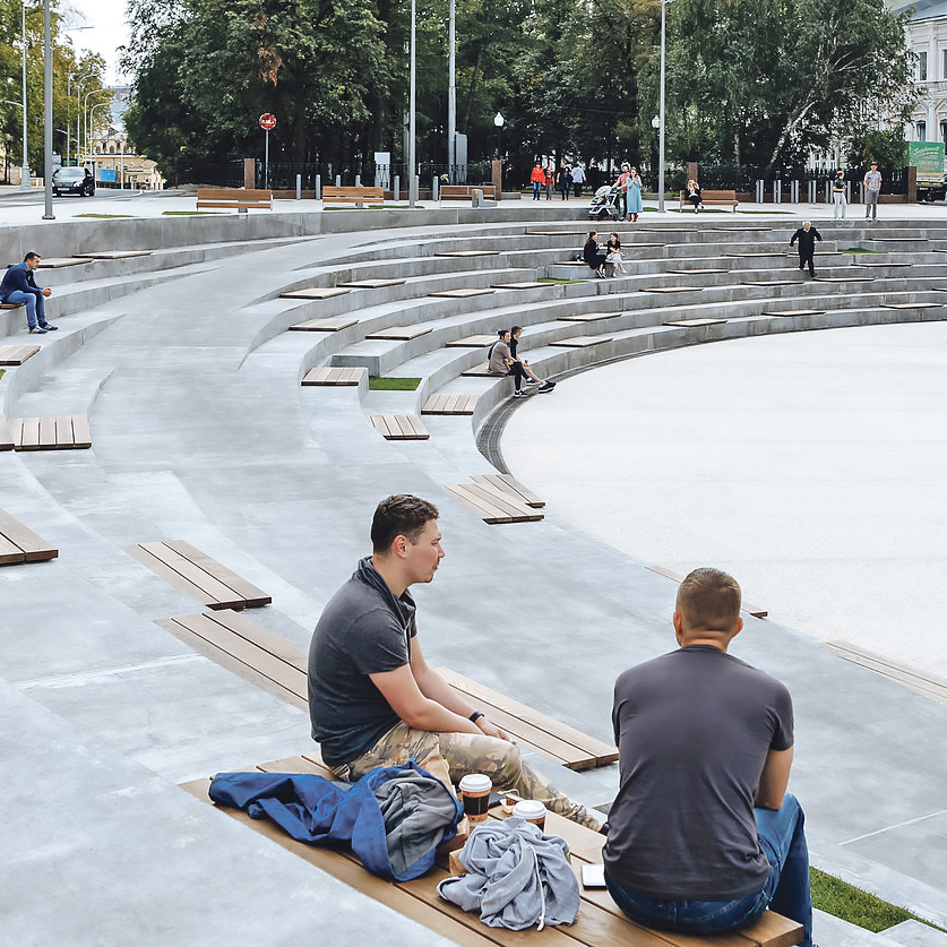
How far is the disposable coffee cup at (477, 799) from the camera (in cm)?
501.2
